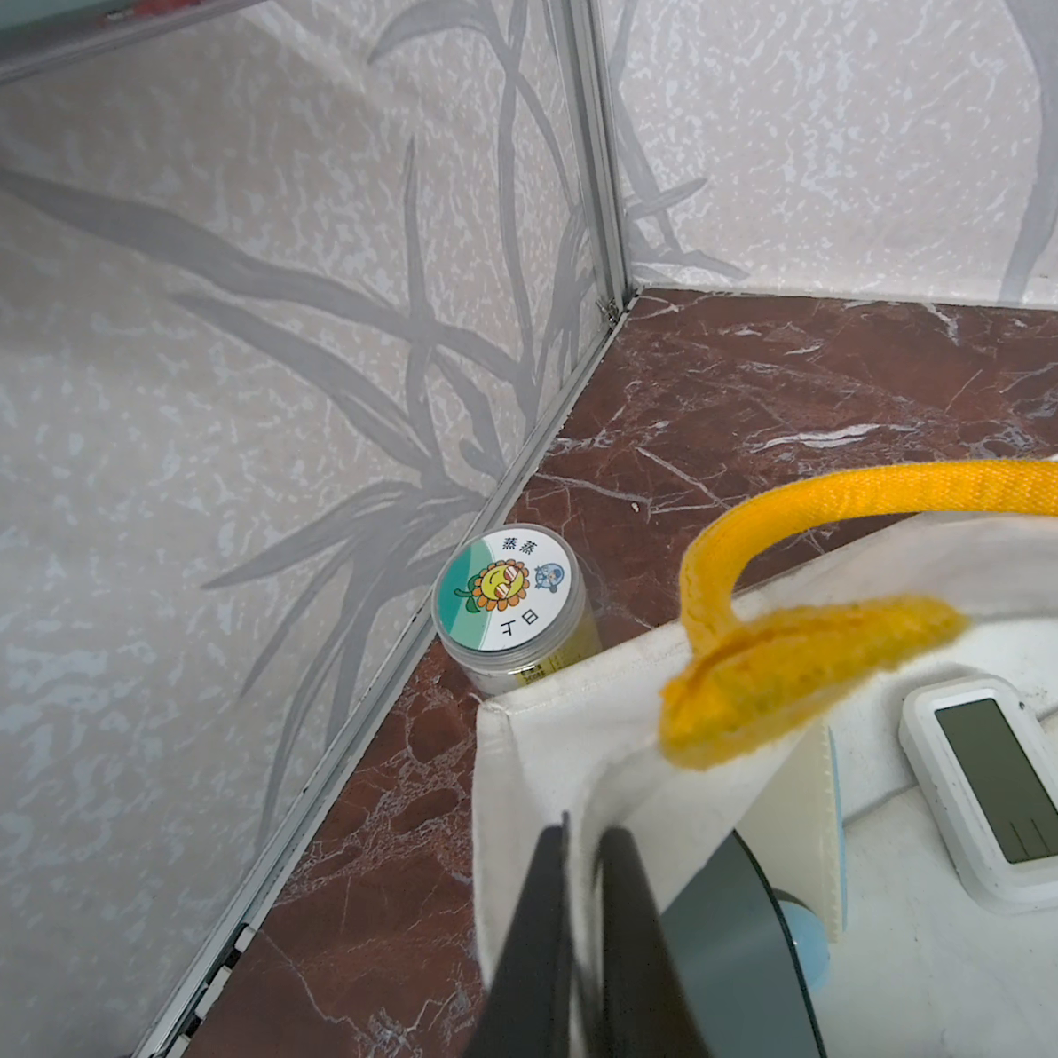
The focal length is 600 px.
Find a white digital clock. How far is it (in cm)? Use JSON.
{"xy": [999, 795], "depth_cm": 26.5}
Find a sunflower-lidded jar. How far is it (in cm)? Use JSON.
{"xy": [505, 593], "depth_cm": 31.7}
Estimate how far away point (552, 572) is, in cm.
32.1
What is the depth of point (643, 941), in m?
0.070
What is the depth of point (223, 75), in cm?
29.3
